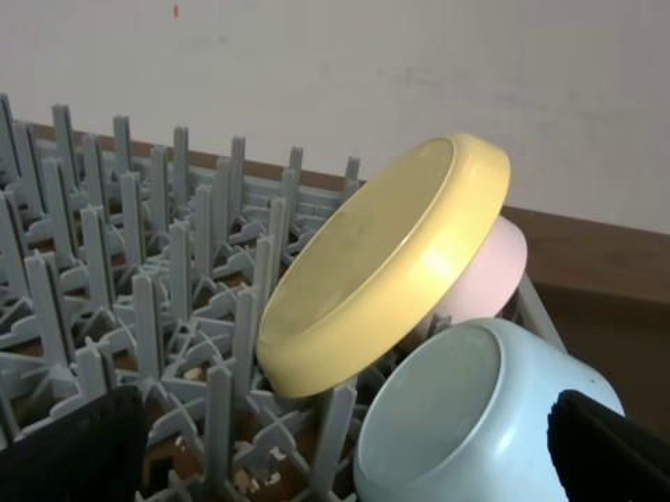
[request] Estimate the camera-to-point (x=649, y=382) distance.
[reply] 14.1 in
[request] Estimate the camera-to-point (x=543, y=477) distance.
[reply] 5.5 in
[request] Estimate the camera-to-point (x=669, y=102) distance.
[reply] 21.5 in
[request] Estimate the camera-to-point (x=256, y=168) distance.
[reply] 23.1 in
